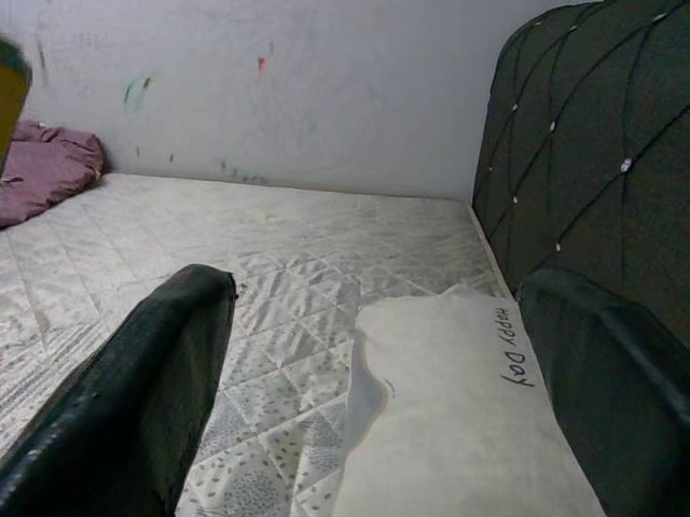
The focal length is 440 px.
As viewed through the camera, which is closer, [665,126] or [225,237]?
[665,126]

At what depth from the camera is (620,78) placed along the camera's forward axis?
1.950 ft

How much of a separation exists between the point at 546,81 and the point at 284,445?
2.586ft

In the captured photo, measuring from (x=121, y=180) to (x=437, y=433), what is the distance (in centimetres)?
137.8

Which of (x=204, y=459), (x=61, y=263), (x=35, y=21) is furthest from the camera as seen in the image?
(x=35, y=21)

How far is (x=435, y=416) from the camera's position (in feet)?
1.417

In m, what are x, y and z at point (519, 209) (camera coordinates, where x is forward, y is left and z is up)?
(0.920, -0.368, 0.090)

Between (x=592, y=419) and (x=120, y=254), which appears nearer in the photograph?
(x=592, y=419)

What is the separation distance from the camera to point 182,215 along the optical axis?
1.223 meters

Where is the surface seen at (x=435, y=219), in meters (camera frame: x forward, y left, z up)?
(1.252, -0.261, 0.095)

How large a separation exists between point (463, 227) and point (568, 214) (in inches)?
20.28

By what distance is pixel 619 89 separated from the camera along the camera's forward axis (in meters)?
0.589

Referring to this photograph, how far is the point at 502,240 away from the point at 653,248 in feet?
1.735

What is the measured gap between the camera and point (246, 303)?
0.861 metres

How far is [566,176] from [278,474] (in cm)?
61.8

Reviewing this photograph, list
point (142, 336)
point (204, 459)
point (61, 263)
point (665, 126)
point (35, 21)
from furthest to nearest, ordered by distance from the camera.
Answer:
1. point (35, 21)
2. point (61, 263)
3. point (204, 459)
4. point (665, 126)
5. point (142, 336)

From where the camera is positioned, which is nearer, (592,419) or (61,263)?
(592,419)

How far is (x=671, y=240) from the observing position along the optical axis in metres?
0.455

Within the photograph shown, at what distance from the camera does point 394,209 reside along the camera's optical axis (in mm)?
1311

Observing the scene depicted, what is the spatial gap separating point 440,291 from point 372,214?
415 mm

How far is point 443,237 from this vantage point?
1.155 meters

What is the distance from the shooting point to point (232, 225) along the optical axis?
3.861 feet

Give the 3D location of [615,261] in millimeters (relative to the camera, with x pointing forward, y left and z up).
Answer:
(551, -342, -11)
